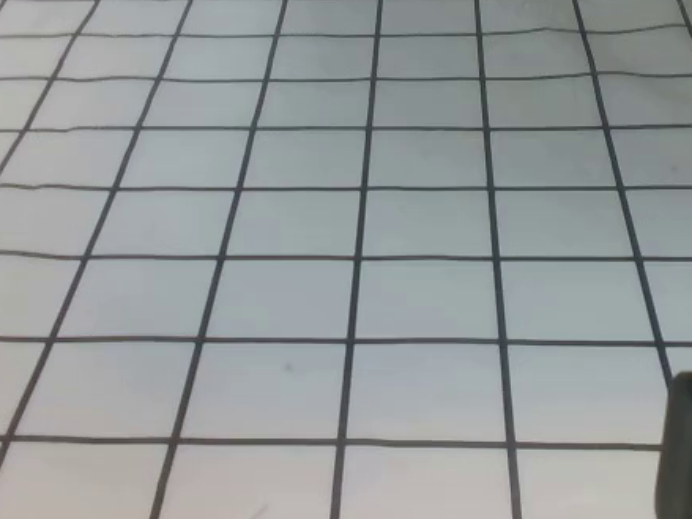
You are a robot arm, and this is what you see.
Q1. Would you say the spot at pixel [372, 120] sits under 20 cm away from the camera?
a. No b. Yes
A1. a

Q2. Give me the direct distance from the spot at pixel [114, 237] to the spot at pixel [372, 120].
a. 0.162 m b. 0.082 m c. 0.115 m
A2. c

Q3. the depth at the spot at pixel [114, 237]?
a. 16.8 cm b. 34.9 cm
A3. b

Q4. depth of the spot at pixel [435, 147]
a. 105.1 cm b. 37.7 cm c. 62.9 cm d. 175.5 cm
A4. b

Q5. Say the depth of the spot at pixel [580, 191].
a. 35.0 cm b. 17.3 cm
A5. a

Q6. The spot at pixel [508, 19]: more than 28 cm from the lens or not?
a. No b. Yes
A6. b

